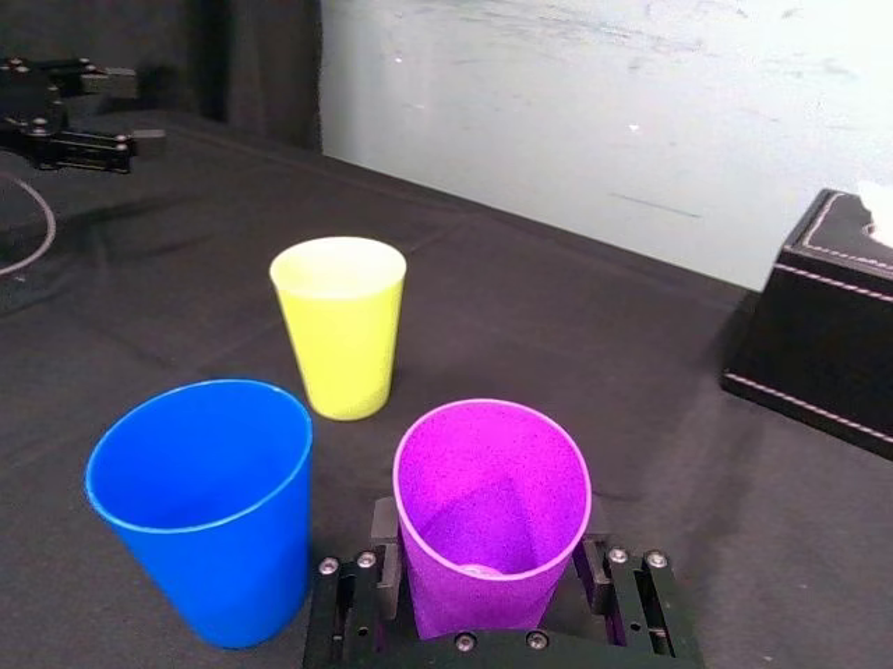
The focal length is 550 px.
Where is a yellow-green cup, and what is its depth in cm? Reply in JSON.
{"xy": [338, 326], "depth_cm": 25.0}
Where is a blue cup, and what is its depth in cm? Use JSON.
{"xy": [208, 509], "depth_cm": 21.2}
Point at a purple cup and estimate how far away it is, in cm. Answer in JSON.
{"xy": [489, 517], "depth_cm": 19.7}
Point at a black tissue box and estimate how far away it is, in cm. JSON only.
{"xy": [832, 321], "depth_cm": 27.6}
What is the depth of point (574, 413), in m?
0.309
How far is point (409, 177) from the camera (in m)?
0.957
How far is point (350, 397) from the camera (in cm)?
28.3
